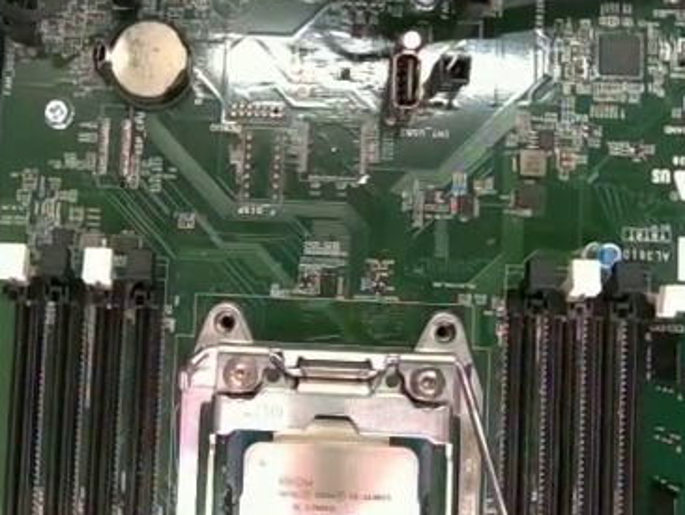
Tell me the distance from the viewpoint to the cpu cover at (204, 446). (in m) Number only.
0.183
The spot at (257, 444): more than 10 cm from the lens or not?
yes
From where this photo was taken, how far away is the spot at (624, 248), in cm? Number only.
19.7
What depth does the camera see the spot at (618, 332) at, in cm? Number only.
18.9
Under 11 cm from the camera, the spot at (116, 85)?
no
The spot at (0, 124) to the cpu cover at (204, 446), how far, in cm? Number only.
9.9
